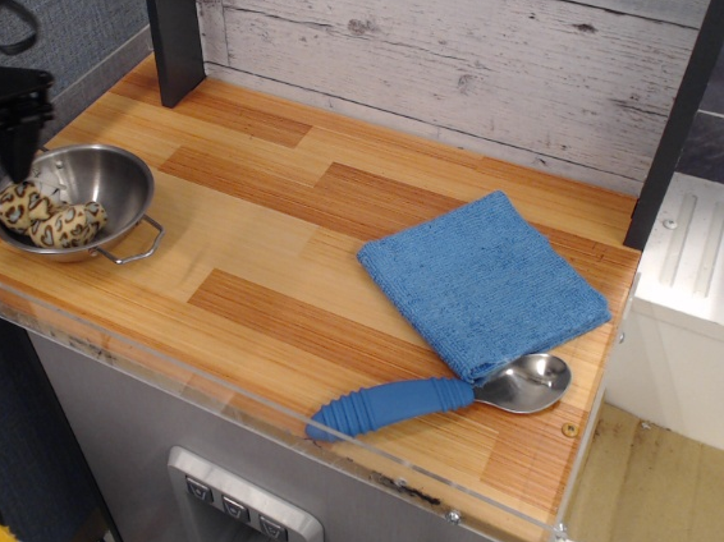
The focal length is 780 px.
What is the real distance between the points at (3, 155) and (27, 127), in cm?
4.4
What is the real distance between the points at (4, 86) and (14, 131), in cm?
2.5
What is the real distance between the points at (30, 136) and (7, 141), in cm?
2.0
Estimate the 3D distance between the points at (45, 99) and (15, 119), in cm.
2.1
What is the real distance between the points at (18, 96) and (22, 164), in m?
0.041
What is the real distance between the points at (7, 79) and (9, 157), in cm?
5.2
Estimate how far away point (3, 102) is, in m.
0.434
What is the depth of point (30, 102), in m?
0.430
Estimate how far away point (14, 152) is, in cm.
44.1
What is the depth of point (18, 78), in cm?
42.3
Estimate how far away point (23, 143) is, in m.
0.437
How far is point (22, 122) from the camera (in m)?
0.426
